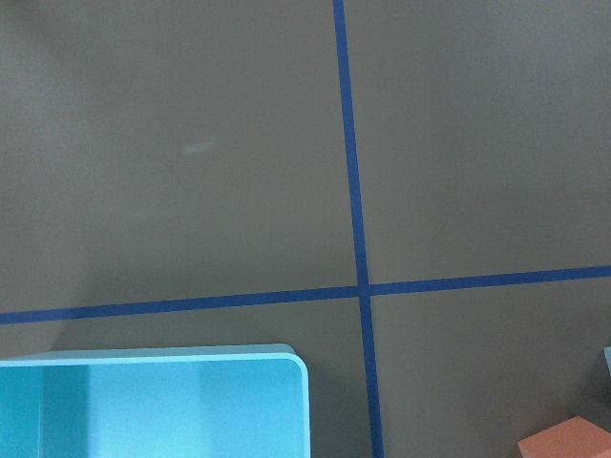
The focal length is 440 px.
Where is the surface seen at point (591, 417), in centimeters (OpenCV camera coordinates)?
(25.9, 16.9, 39.8)

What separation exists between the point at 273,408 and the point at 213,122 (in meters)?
0.268

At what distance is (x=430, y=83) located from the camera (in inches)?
16.67

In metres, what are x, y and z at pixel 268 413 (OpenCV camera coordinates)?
(-0.033, 0.162, 0.393)

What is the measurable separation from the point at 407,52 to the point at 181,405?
15.25 inches

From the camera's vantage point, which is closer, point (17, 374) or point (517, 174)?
point (17, 374)

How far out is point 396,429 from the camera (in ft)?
1.297

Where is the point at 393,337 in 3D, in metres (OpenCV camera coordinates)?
(0.080, 0.097, 0.402)

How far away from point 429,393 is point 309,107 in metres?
0.285

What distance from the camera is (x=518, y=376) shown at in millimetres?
401

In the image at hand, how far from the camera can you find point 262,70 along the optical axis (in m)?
0.423

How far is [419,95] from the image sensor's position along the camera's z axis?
422 millimetres

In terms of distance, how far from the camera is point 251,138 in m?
0.417

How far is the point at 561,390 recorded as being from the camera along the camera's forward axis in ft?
1.313

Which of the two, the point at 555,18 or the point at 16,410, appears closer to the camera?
the point at 16,410

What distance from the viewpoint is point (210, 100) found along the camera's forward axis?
1.376 ft

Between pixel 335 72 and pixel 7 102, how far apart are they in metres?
0.312

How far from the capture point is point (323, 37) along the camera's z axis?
426 mm

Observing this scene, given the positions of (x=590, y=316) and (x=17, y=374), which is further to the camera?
(x=590, y=316)

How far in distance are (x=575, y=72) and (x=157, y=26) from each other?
0.406 meters

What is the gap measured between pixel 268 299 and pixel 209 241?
7.6 cm
